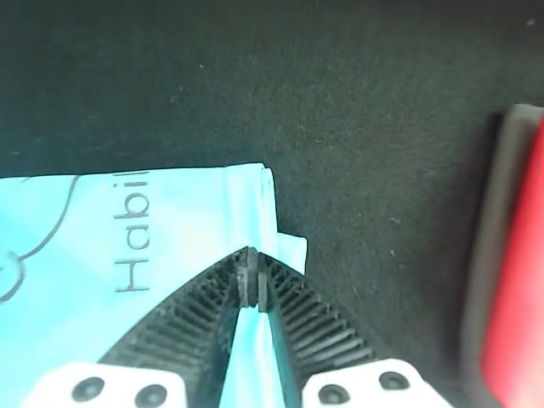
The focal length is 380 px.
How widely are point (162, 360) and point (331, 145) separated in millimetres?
146

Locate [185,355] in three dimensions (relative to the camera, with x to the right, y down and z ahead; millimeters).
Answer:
(-21, 34, 86)

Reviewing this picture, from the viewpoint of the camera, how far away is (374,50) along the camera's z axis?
199 millimetres

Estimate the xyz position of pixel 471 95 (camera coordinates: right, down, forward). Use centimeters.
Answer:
(9.9, -5.6, 20.0)

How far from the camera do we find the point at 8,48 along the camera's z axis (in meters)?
0.20

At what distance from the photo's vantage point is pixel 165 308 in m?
0.10

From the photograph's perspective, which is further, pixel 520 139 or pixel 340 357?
pixel 520 139

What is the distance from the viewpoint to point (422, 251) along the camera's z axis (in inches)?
8.17

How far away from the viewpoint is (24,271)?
7.45 inches

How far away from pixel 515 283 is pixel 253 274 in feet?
0.36

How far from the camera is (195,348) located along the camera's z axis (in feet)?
0.29

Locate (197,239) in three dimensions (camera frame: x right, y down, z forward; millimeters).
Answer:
(-40, 17, 189)

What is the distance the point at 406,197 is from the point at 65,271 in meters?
0.18

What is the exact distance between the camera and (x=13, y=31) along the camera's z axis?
202mm

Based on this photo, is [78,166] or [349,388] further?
[78,166]

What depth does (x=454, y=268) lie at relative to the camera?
207 millimetres

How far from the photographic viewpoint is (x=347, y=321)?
99mm

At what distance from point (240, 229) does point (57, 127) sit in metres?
0.11

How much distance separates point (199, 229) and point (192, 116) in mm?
61

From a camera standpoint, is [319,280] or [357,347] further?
[319,280]

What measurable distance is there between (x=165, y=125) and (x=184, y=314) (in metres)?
0.13
